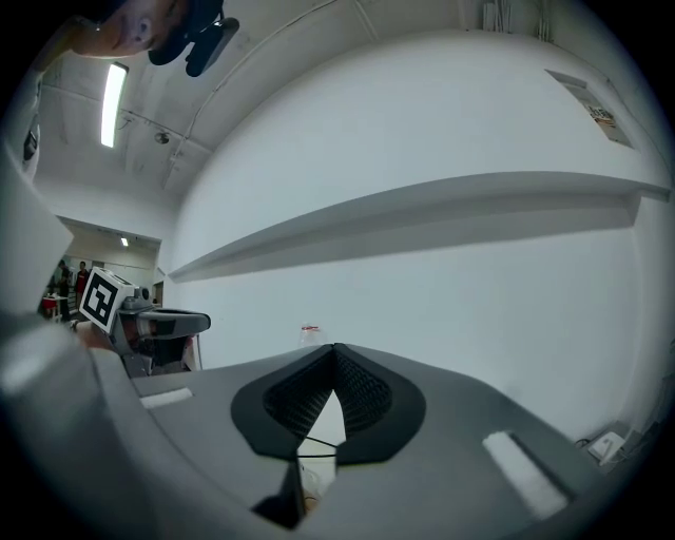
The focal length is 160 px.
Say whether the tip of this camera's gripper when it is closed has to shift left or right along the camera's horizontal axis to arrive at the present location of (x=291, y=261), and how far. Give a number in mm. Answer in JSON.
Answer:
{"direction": "left", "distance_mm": 187}

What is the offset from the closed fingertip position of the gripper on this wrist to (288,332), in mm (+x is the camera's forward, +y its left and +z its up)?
(512, 201, -212)

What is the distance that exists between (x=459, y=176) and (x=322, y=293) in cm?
54.6

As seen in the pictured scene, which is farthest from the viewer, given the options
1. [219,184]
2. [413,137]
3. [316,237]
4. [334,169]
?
[219,184]

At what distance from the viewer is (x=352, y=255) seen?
52.1 cm

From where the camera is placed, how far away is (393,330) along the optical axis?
441mm

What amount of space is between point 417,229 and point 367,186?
0.629 feet

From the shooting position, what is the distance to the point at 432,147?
342mm

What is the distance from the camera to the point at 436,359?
378 mm

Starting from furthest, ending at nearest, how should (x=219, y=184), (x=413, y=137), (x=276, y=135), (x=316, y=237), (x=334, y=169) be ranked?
(x=219, y=184), (x=276, y=135), (x=316, y=237), (x=334, y=169), (x=413, y=137)

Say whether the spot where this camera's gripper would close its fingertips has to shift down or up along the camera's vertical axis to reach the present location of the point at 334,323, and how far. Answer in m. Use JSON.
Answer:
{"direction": "down", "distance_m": 0.134}

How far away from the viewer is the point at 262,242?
720 mm

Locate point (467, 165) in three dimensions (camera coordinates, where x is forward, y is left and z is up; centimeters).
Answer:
(30.0, -33.2, 26.8)

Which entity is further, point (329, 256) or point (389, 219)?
point (329, 256)

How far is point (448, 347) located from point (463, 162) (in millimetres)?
498

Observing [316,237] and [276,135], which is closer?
[316,237]

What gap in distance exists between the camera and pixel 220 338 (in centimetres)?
91.2

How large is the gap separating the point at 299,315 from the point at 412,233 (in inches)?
19.64

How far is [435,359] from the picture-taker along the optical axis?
1.243ft

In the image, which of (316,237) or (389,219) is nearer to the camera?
(389,219)

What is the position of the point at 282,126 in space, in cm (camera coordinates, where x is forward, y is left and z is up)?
(69.4, 31.9, 80.7)

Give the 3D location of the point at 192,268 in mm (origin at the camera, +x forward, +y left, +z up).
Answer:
(1194, 1378, 4)

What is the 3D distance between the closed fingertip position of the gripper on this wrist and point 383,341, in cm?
41.1

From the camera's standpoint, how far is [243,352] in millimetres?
772

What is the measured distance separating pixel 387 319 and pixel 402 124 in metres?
0.618

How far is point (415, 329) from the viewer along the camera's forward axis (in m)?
0.415

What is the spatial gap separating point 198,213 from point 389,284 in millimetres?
1719
